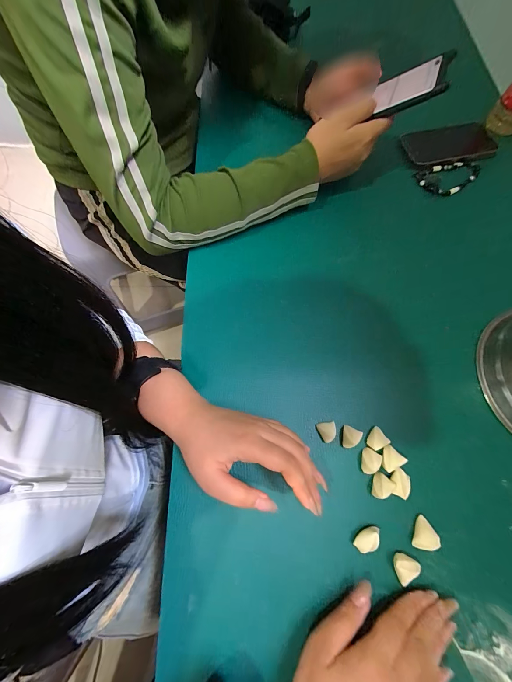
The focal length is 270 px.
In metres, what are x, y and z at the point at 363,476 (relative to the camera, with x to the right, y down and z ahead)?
(0.122, 0.153, 0.305)

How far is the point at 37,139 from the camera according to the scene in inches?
17.82

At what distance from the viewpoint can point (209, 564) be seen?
27.7 centimetres

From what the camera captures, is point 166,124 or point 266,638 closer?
point 266,638

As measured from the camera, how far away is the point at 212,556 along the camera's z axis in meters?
0.28

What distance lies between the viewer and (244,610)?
0.27 metres

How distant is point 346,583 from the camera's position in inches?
10.60

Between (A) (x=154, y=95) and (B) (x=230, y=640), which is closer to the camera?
(B) (x=230, y=640)

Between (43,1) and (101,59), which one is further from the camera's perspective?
(101,59)

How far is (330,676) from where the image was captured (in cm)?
21.4

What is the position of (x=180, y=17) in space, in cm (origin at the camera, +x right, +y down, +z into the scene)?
(-8.8, -37.7, 31.4)

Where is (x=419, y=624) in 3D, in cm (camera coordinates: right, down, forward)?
(14.7, 25.7, 24.3)

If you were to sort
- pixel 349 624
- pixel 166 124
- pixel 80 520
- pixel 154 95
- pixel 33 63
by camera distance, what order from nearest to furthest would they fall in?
pixel 80 520 < pixel 349 624 < pixel 33 63 < pixel 154 95 < pixel 166 124

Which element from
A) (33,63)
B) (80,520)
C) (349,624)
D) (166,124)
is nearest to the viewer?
(80,520)

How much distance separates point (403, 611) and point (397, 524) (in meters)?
0.07

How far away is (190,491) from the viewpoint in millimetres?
294

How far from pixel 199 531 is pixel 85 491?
0.426ft

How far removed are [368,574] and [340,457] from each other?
0.359ft

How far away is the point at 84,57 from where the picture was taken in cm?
25.0

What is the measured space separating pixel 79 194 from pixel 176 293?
67.5 centimetres

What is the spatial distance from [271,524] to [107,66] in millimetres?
495

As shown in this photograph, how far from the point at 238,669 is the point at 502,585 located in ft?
0.89

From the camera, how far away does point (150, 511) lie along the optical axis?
37.2cm
